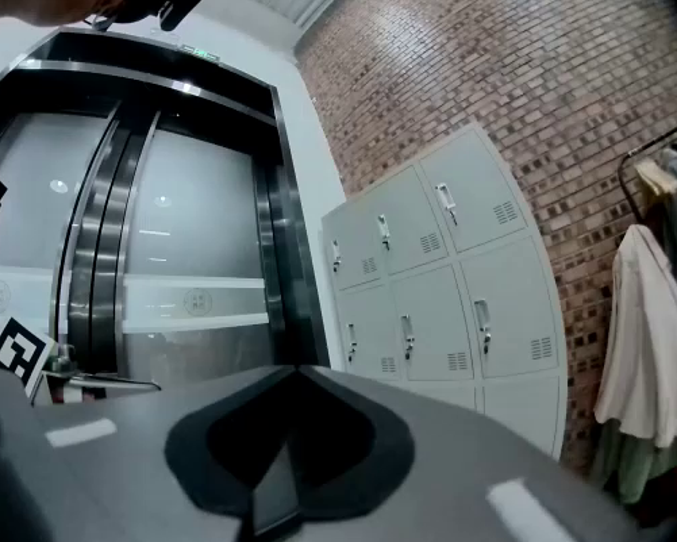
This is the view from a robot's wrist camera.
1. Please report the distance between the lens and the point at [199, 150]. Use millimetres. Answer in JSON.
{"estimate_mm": 887}
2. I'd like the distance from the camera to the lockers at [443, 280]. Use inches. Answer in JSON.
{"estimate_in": 28.1}
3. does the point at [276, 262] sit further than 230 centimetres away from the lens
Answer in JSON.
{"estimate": false}
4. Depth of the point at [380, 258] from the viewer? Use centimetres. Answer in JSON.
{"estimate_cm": 88.7}
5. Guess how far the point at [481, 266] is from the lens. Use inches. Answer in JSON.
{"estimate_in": 24.9}
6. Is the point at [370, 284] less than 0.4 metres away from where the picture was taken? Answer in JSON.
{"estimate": false}
